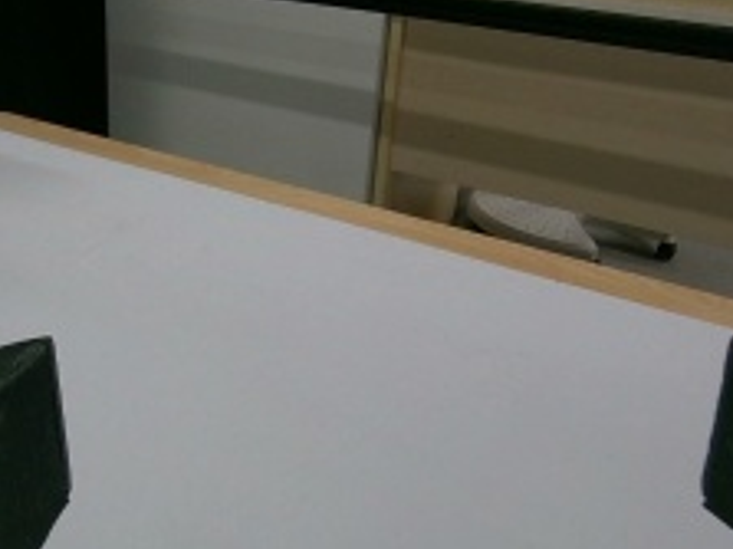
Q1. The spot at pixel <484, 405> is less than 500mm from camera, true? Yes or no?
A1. Yes

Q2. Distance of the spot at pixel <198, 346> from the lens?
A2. 31.8cm

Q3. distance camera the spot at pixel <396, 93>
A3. 151.4cm

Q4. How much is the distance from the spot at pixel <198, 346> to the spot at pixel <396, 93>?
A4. 127.1cm

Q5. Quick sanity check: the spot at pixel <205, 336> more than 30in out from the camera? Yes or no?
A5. No

